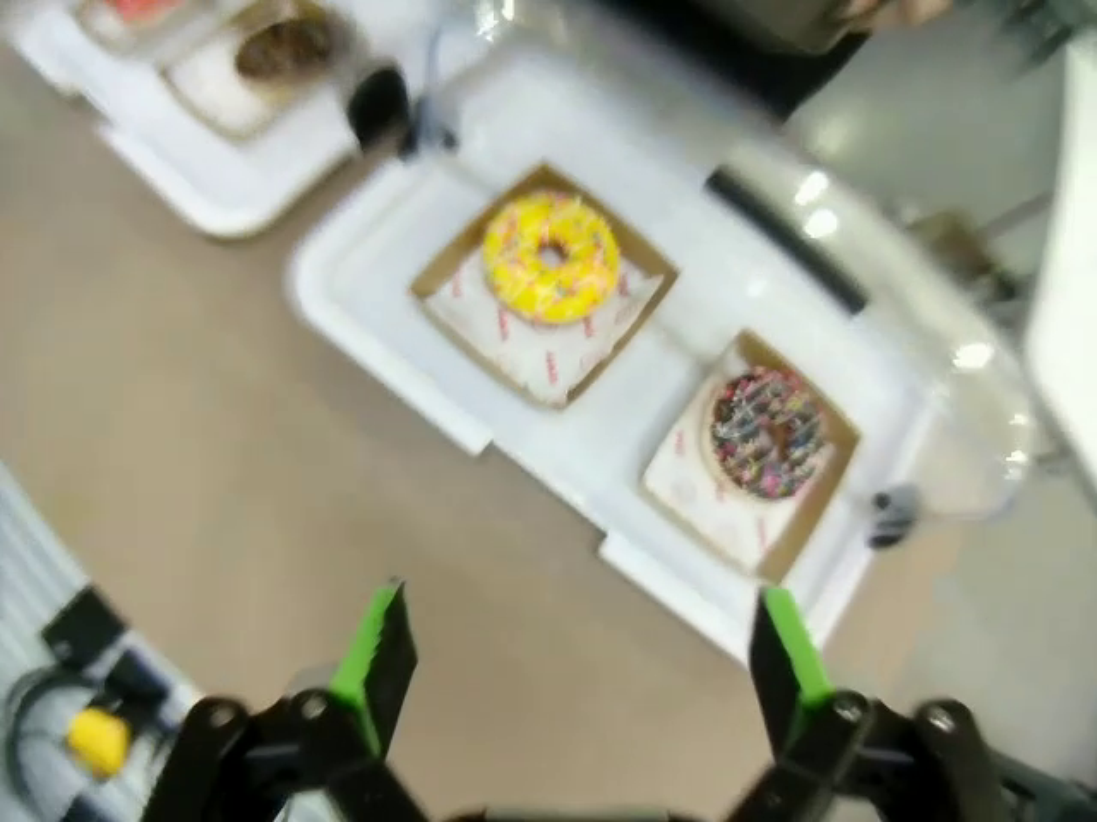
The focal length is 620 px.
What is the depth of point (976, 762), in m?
0.07
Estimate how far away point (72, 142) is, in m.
0.38
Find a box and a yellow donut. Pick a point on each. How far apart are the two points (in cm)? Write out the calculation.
Box: pixel (653, 266), depth ≈ 43.6 cm
Yellow donut: pixel (539, 226), depth ≈ 40.8 cm
Difference in the image plane ≈ 8.5 cm
Depth difference = 43.6 - 40.8 = 2.8 cm
Straight-line distance = sqrt(difference in the image plane^2 + depth difference^2) = sqrt(8.5^2 + 2.8^2) = 8.9 cm
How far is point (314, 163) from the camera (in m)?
0.40
